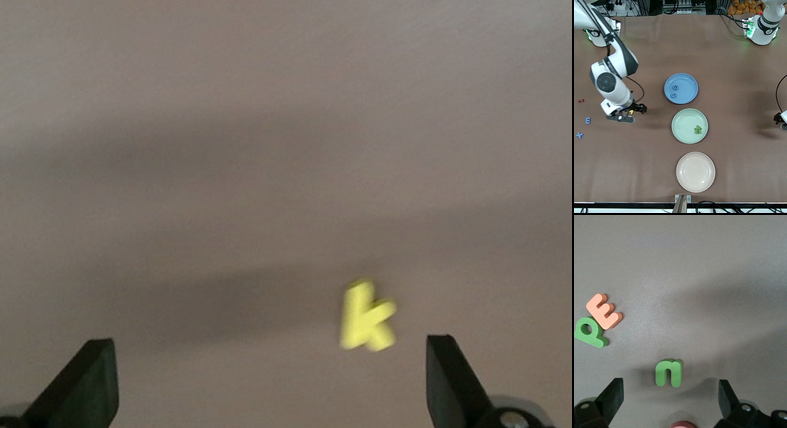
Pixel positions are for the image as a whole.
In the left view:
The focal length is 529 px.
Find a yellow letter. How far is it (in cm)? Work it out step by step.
Position in the image: (369, 317)
Opposite edges: (342, 314), (391, 316)
Size in the image = √((391 − 342)² + (316 − 314)²) = 49 px
True size ≈ 2.5 cm
Distance from the camera = focal length × true size / size in the image = 529 × 2.5 / 49 = 27.0 cm
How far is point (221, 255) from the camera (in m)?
0.27
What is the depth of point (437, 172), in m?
0.26
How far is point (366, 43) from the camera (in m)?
0.25
